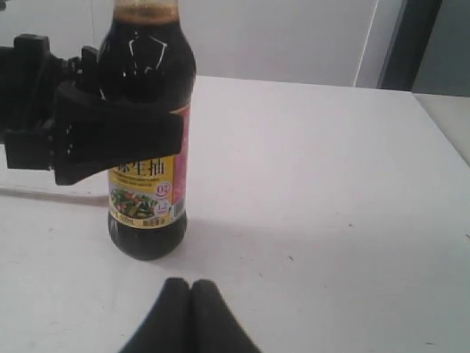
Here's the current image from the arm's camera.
> From the tips of the fingers, how far forward along the approach axis is the bottle at pixel (151, 192)? In cm, please.
18.4 centimetres
> Compute the lateral displacement of the bottle at pixel (151, 192) from the center of the fingertips. In cm, please.
left 2.4 centimetres
